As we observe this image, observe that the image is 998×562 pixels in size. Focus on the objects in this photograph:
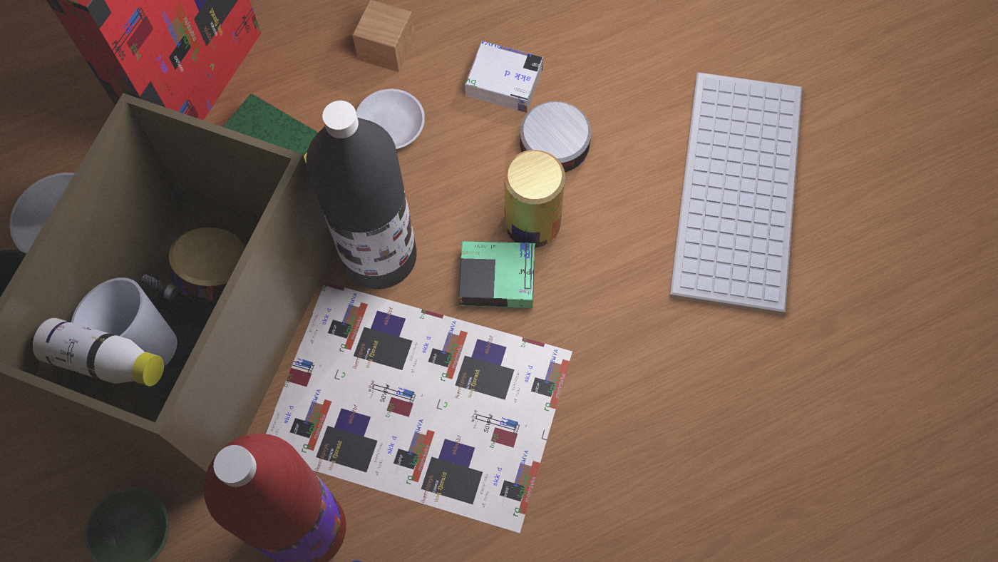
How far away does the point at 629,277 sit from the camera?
1220 mm

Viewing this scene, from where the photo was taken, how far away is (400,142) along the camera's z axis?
50.49 inches

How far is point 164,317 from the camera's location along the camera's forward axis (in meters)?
1.188

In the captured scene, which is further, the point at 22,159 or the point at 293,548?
the point at 22,159

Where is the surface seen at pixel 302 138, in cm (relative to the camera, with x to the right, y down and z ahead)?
(-23.3, -16.9, 125.1)

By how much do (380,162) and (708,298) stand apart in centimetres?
42.3

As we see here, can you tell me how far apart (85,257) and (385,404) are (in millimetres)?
350

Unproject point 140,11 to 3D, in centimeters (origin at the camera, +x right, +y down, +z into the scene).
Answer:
(-37.1, -27.9, 109.2)

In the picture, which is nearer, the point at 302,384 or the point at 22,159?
the point at 302,384

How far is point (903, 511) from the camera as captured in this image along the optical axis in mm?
1115

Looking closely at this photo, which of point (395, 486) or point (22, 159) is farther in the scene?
point (22, 159)

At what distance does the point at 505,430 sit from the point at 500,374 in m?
0.064

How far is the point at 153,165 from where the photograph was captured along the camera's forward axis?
3.790 feet

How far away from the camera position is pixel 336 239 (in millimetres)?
1126

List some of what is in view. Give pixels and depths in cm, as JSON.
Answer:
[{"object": "can", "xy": [533, 197], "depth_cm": 112.4}]

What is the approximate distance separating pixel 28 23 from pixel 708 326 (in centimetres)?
94.5

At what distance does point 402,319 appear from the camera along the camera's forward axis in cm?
120.3

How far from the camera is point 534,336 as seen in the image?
3.917 feet
